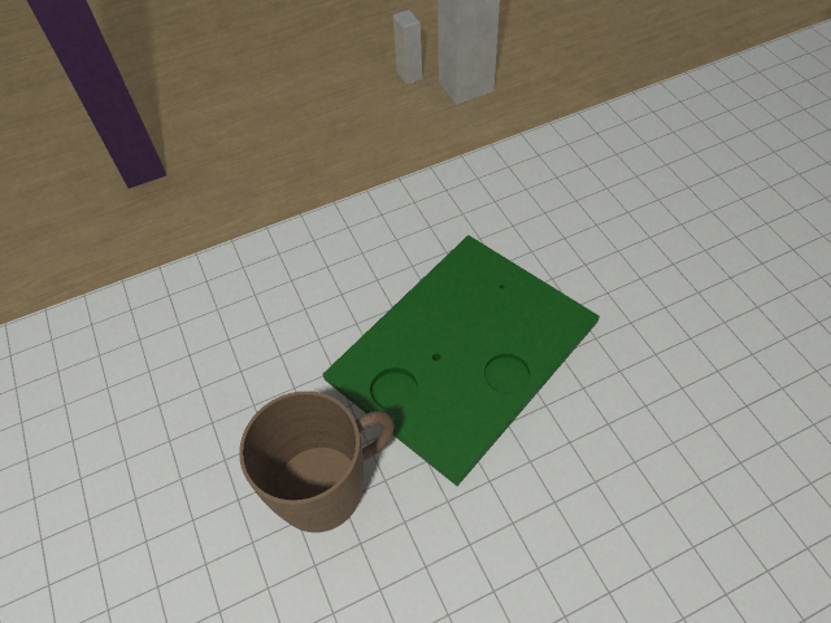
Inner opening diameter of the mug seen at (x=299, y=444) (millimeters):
82
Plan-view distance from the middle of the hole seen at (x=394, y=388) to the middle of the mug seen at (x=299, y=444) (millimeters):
107
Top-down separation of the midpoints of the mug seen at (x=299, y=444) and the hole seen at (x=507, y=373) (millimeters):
191
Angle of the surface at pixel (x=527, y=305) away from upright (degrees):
90
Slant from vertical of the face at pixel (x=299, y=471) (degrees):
90
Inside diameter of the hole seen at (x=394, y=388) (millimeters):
43
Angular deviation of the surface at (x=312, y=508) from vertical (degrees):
1
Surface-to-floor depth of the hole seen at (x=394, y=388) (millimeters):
10
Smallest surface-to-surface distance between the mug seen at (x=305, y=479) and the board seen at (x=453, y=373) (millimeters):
20
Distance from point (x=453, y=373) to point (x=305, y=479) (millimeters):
158
